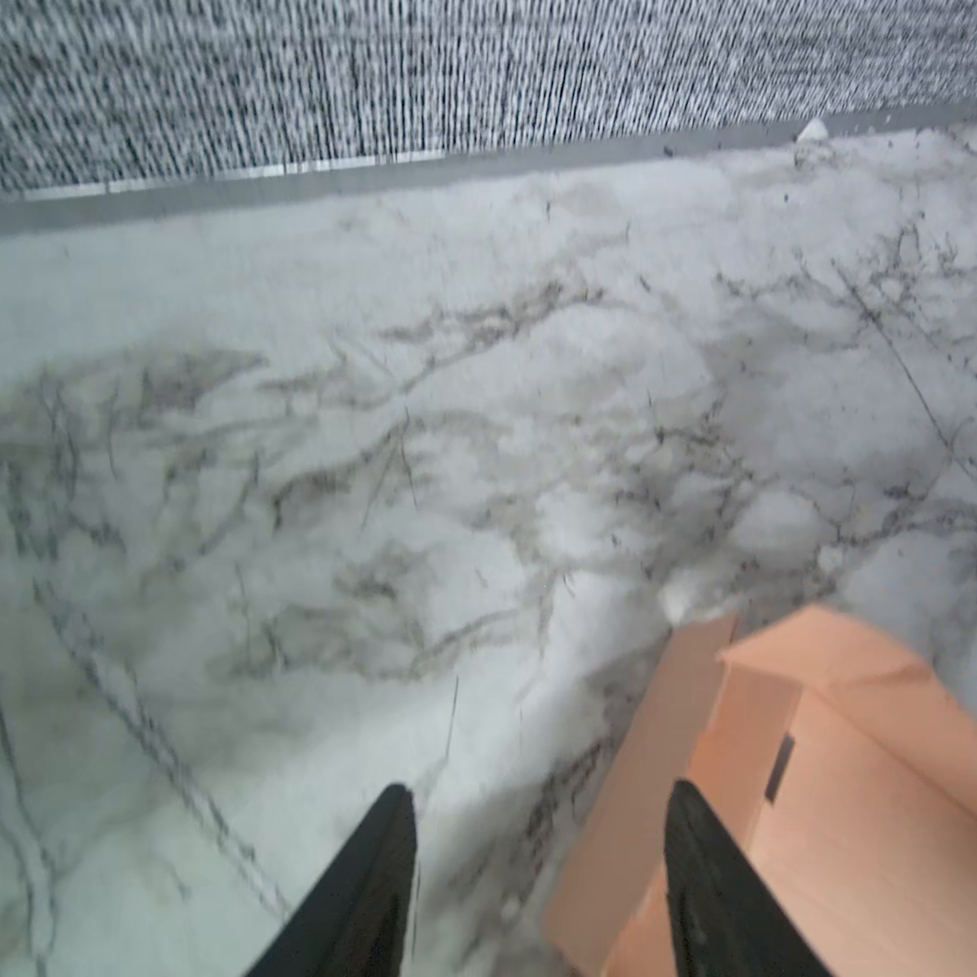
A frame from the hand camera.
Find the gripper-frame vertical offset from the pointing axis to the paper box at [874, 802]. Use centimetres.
7.3 down
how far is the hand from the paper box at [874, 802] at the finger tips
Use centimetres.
14.3
